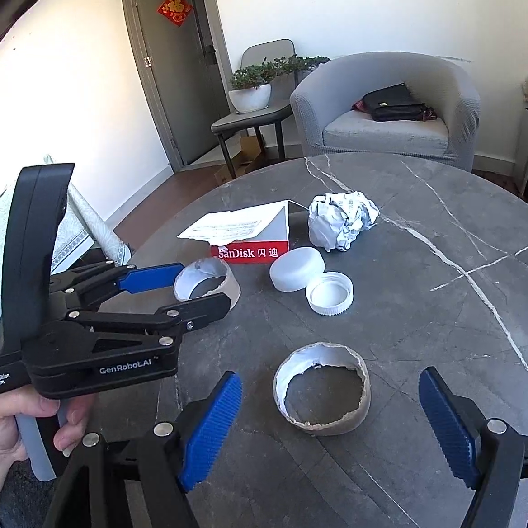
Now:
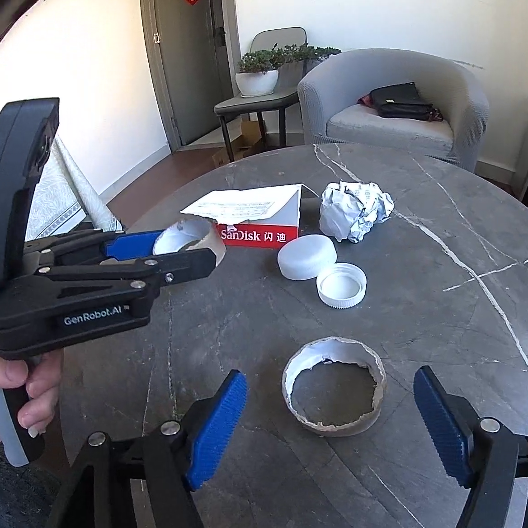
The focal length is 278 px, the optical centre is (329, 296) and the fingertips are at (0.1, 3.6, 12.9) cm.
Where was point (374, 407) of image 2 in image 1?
[359, 406]
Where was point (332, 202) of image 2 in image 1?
[318, 214]
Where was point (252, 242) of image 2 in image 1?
[247, 258]
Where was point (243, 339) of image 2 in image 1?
[242, 350]
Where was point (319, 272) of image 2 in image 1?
[308, 283]
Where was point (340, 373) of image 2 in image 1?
[330, 376]
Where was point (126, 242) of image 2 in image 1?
[138, 276]
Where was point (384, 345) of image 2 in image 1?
[371, 347]
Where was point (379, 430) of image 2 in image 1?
[368, 428]
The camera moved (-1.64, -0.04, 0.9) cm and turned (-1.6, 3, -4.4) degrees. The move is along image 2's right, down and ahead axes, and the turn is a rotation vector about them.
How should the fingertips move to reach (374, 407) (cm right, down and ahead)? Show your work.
Same point in image 1: (359, 406)
Lens distortion: small
Corrected for the turn = (359, 406) rotated by (1.6, -3, 4.4) degrees = (336, 398)
Parallax in x = 336 - 374 = -38 px
Pixels from centre = 336 - 329 = 7 px
Depth = (focal length × move right - pixels from centre × move ahead) / parallax = (278 × (-1.64) - 7 × 0.9) / (-38) = (-455.92 - 6.3) / (-38) = -462.22 / (-38) = 12.2 cm
Right of the camera ≈ 2.1 cm
Down from the camera ≈ 5.2 cm
From the fingertips = (right, down, depth) - fingertips = (2.1, 5.2, 12.2) - (0.1, 3.6, 12.9) = (2.0, 1.6, -0.7) cm
Would closing now pinch that exact spot? maybe
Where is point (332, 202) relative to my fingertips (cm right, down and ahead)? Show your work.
Same point in image 1: (318, 214)
Lens distortion: small
Corrected for the turn = (318, 214) rotated by (1.6, -3, 4.4) degrees = (310, 204)
Parallax in x = 310 - 332 = -22 px
Pixels from centre = 310 - 329 = -19 px
Depth = (focal length × move right - pixels from centre × move ahead) / parallax = (278 × (-1.64) - (-19) × 0.9) / (-22) = (-455.92 - (-17.1)) / (-22) = -438.82 / (-22) = 19.9 cm
Right of the camera ≈ 0.2 cm
Down from the camera ≈ -7.1 cm
From the fingertips = (right, down, depth) - fingertips = (0.2, -7.1, 19.9) - (0.1, 3.6, 12.9) = (0.1, -10.7, 7.0) cm
Would closing now pinch that exact spot? no
